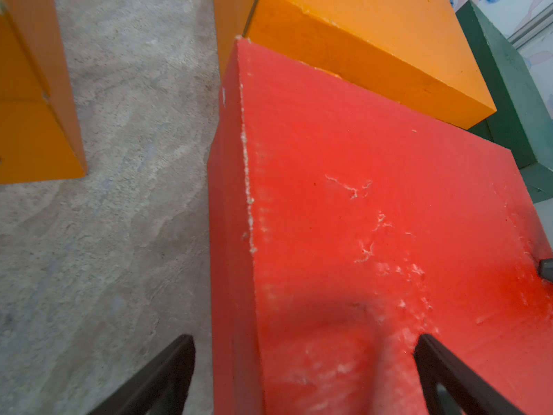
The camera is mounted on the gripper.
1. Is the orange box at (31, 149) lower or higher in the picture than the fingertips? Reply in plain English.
In the picture, the orange box at (31, 149) appears higher than the fingertips.
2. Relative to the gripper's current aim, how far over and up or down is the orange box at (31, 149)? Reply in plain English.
0.147 m to the left and 0.060 m up, then it's aligned.
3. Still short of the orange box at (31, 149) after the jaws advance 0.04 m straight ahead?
Yes.
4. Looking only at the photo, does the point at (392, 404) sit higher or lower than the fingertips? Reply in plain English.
In the photo, the point at (392, 404) appears lower than the fingertips.
